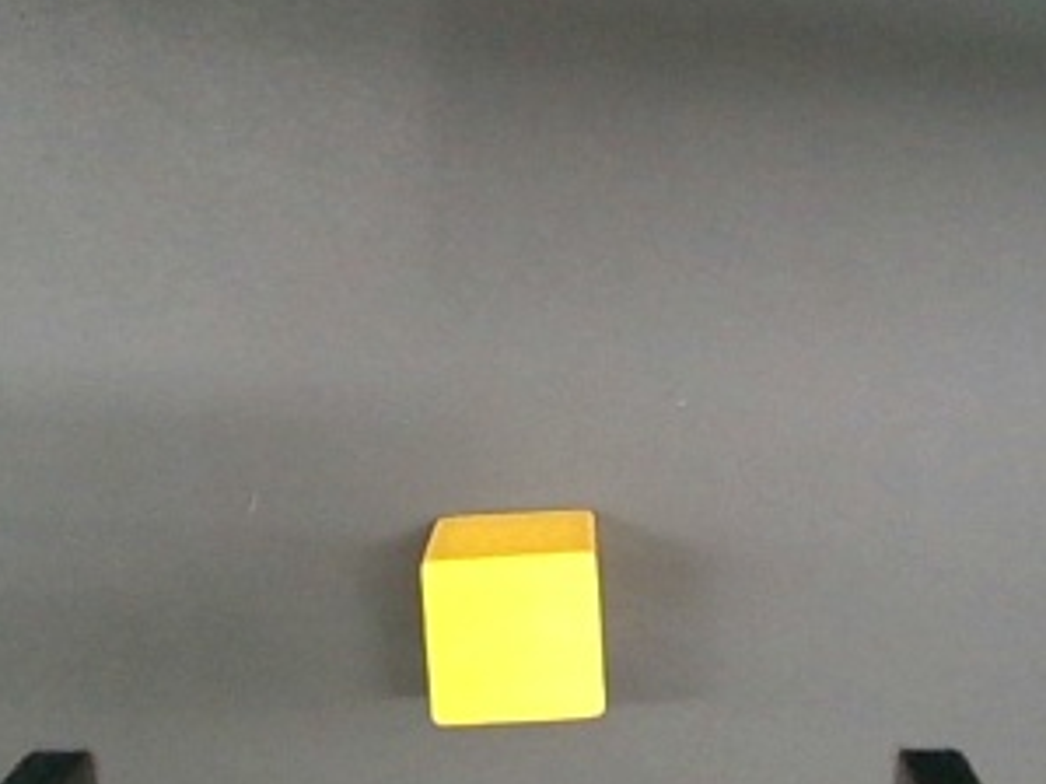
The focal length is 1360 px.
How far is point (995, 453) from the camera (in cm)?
43.1
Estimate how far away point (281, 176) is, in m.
0.423
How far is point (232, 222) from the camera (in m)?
0.425
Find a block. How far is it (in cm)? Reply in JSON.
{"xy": [512, 617], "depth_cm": 38.6}
